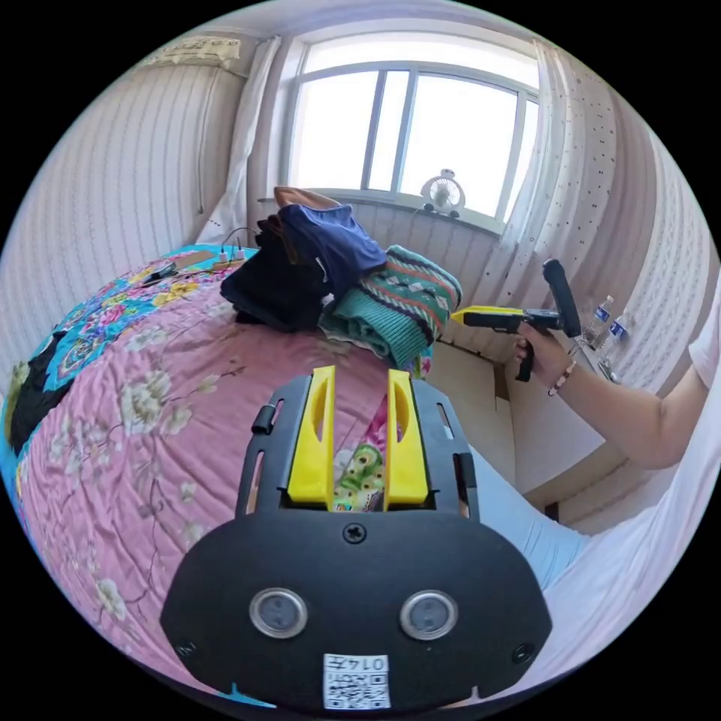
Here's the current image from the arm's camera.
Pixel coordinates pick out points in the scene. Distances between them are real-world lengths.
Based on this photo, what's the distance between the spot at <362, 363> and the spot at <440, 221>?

132.6 centimetres

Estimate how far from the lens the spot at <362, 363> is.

48.3 centimetres

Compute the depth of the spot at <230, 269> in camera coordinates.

88.2 centimetres

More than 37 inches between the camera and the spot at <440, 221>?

yes

